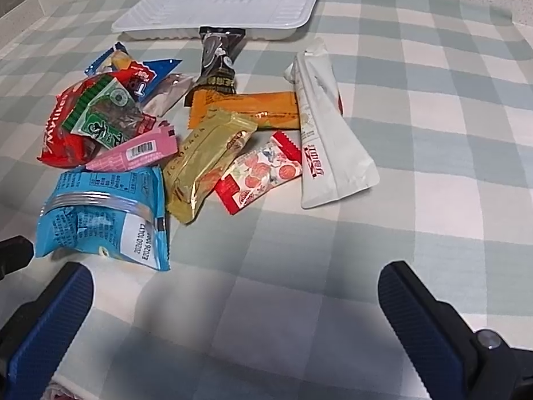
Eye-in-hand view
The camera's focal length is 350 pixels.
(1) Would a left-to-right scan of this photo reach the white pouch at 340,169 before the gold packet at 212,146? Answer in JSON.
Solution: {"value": "no"}
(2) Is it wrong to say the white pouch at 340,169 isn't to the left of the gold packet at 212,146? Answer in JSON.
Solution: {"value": "no"}
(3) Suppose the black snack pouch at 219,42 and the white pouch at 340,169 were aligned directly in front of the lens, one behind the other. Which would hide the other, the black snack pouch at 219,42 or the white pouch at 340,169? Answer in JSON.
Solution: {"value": "the white pouch"}
